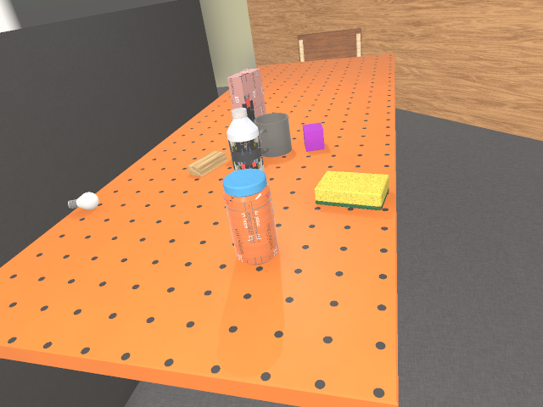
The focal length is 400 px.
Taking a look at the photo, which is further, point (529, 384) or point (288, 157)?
point (529, 384)

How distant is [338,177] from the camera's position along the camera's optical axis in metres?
0.71

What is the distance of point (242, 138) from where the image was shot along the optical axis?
78.8cm

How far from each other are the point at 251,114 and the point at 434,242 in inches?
53.12

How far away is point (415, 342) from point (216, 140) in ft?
3.32

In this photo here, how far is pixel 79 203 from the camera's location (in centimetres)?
78.4

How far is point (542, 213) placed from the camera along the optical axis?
200.7cm

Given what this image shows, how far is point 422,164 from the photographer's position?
2650 mm

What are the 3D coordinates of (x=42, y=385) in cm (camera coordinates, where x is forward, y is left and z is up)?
(104.1, 59.6, -47.5)

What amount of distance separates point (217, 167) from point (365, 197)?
37.9 cm

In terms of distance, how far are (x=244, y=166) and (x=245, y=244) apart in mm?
298

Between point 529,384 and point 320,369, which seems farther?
point 529,384

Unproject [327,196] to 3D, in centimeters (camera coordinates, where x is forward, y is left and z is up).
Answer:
(68.2, -9.6, 1.2)

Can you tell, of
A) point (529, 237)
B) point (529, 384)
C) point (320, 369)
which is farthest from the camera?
point (529, 237)

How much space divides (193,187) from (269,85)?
844 mm

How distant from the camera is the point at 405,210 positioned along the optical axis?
2.19 meters

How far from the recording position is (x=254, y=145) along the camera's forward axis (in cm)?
80.3

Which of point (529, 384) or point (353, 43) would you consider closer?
point (529, 384)

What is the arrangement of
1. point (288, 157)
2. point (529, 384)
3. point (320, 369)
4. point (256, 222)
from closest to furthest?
point (320, 369) → point (256, 222) → point (288, 157) → point (529, 384)

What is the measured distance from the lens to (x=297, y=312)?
1.582 ft

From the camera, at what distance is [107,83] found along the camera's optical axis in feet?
4.14

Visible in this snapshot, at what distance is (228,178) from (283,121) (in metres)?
0.39

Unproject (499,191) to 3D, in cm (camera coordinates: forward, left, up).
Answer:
(224.0, -127.8, 6.9)
